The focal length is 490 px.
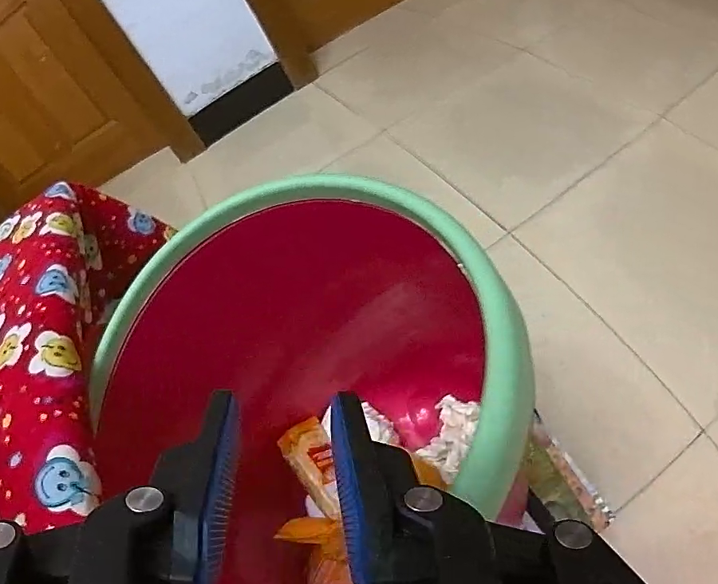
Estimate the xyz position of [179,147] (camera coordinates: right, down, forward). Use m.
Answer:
(-0.569, -0.466, 1.465)

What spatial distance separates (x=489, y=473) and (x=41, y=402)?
0.686 feet

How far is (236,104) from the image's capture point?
4.797ft

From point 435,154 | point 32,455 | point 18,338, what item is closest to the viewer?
point 32,455

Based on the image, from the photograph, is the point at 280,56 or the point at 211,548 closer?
the point at 211,548

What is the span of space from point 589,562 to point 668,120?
3.733 feet

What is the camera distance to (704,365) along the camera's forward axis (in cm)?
59.6

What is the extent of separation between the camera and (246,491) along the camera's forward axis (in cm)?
35.1

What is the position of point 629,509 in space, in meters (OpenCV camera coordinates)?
(0.364, 0.281, 0.530)

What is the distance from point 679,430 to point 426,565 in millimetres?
675

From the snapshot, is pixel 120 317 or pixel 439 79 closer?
pixel 120 317

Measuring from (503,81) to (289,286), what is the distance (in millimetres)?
1103

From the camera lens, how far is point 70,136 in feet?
4.88

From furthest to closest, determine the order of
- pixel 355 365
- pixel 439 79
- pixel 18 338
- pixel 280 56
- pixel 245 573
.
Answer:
pixel 280 56 → pixel 439 79 → pixel 355 365 → pixel 245 573 → pixel 18 338

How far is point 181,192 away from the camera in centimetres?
138.7

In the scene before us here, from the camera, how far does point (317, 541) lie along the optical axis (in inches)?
12.66

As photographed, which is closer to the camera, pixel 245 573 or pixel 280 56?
pixel 245 573

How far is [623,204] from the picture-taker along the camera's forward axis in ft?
2.69

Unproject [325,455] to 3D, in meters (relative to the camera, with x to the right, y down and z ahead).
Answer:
(-0.024, 0.128, 0.373)

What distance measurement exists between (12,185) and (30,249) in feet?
5.46

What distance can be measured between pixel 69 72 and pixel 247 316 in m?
1.52

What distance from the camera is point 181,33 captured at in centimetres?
124.2

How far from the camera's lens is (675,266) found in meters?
0.71
